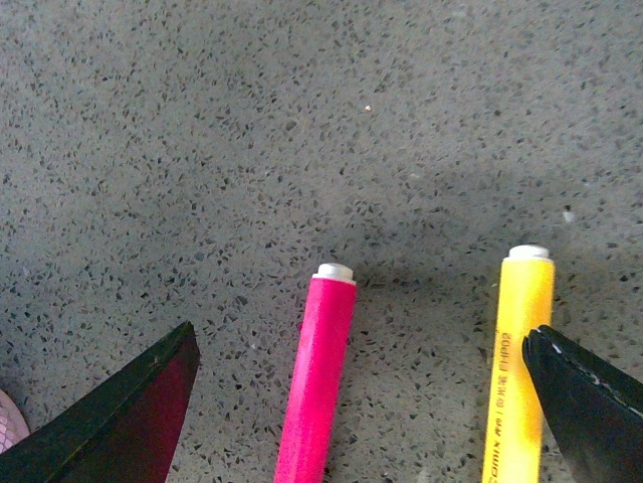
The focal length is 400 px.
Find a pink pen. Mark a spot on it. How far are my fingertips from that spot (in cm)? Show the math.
Where the fingertips would meet: pixel (353, 336), depth ≈ 10.0 cm
Pink pen: pixel (334, 291), depth ≈ 12.5 cm
Forward = object depth - fingertip depth = 12.5 - 10.0 = 2.5 cm
Right of the fingertips ≈ -0.4 cm
Down from the fingertips ≈ -0.9 cm
Distance = √(forward² + right² + down²) = √(2.5² + (-0.4)² + (-0.9)²) = 2.7 cm
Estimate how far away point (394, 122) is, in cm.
14.4
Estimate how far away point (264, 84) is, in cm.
15.6
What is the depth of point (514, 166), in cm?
13.4
